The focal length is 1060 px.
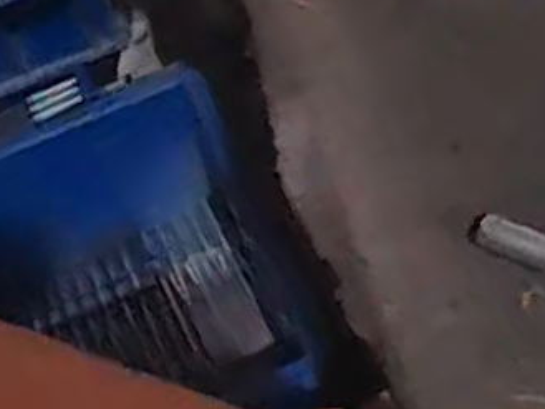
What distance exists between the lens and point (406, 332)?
0.357 m

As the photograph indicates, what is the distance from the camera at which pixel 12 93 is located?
105.0 cm

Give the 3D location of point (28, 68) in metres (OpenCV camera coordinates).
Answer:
(-0.222, -0.123, 1.024)

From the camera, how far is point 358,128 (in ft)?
1.297

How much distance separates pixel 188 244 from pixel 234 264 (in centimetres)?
3.9

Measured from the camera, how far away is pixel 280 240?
84.3cm

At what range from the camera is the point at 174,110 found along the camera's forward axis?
725mm

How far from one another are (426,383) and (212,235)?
0.419 meters

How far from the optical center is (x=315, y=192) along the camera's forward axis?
1.272 feet

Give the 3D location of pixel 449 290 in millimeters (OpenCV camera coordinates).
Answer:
(61, 30, 363)

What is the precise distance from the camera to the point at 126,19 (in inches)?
40.21

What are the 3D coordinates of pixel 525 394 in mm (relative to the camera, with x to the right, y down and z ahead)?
(83, 63, 341)

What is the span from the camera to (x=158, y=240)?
754 millimetres

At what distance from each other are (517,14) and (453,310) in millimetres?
134

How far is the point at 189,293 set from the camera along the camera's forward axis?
76.8 centimetres
